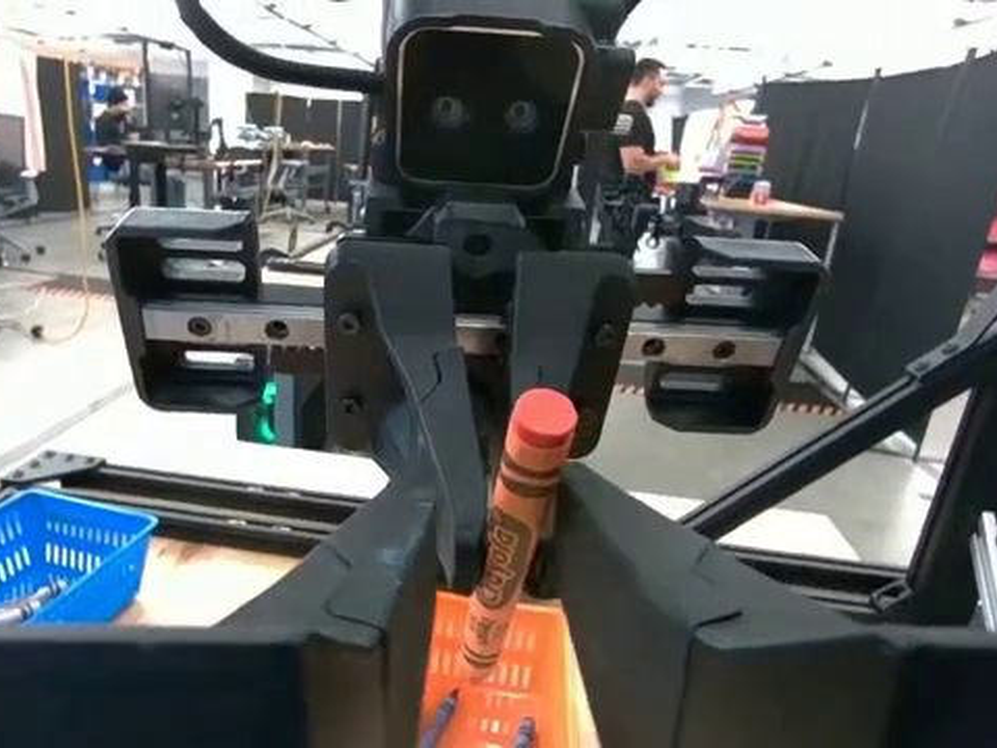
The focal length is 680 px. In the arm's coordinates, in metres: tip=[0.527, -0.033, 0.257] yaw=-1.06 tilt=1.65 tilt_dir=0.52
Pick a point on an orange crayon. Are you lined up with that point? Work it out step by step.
Orange crayon: pixel (545, 418)
Where the gripper would land if it went straight down: (497, 549)
Gap right in the picture: about 0.002 m
Gap up in the picture: about -0.016 m, ignoring height (the point only appears above the landing spot because of the viewpoint)
Picture right, in the arm's axes = (cos(yaw), sin(yaw)) = (cos(-1.06), sin(-1.06)) = (0.489, -0.872)
Picture up, in the arm's axes = (-sin(yaw), cos(yaw)) = (0.872, 0.489)
Move = gap right * picture right + gap up * picture up = 0.002 * (0.489, -0.872) + (-0.016) * (0.872, 0.489) = (-0.013, -0.010) m
Target = tip + move = (0.527, -0.033) + (-0.013, -0.010) = (0.514, -0.043) m
Distance to move = sqrt((-0.013)^2 + (-0.010)^2) = 0.016 m
Lined up (within 0.02 m)? 0.016 < 0.02, so yes
